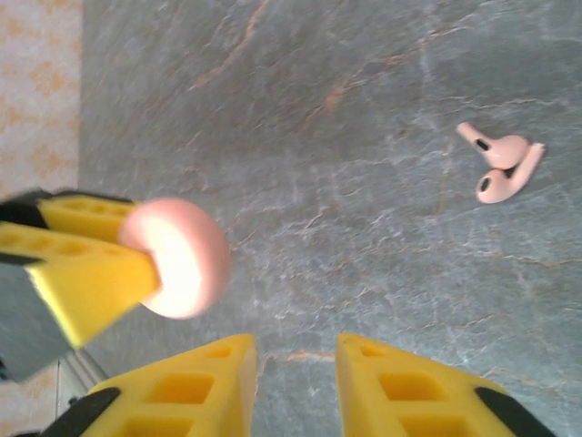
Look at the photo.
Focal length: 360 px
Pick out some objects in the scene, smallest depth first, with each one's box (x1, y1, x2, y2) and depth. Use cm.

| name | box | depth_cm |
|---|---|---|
| white wireless earbud | [457, 122, 529, 169] | 15.2 |
| white wireless earbud | [477, 143, 545, 204] | 15.4 |

